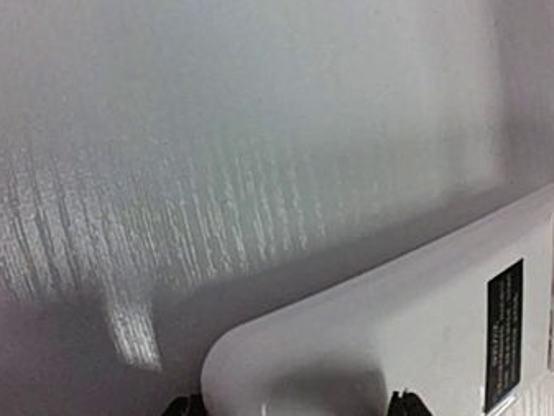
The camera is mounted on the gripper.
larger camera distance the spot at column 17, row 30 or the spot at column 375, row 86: the spot at column 375, row 86
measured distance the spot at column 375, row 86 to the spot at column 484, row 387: 7.5cm
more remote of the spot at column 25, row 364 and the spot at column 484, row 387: the spot at column 484, row 387
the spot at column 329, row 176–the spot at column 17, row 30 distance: 6.6cm
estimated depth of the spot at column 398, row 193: 12.5cm
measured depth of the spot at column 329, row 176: 11.3cm
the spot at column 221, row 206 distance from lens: 10.0cm
